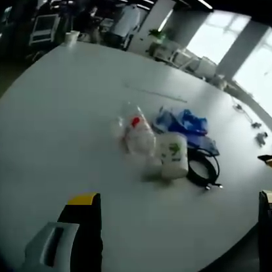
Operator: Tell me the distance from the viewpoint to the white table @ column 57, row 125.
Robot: Estimated at 28.1 centimeters.
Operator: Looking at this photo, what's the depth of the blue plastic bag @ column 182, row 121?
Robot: Somewhere near 39.9 centimeters.
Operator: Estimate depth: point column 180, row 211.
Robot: Roughly 22.6 centimeters from the viewpoint.
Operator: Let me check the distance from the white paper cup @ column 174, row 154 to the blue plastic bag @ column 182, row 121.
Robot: It's about 17.8 centimeters.
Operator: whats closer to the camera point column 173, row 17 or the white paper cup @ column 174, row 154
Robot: The white paper cup @ column 174, row 154 is nearer the lens.
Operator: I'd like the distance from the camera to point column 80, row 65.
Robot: Approximately 51.8 centimeters.
